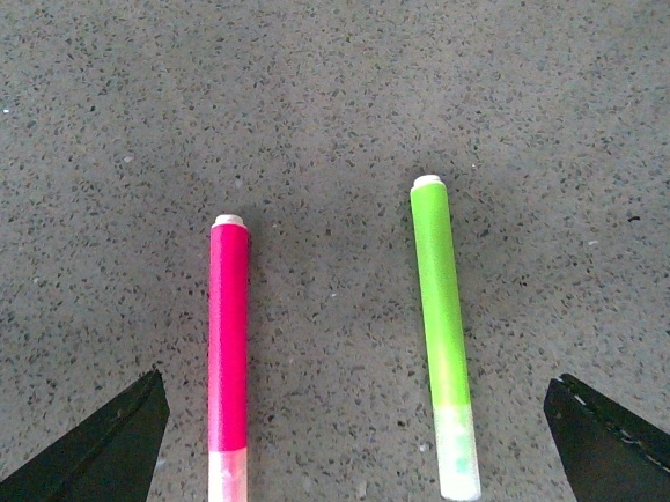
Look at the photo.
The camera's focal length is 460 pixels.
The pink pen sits 8.9 centimetres from the gripper's fingertips.
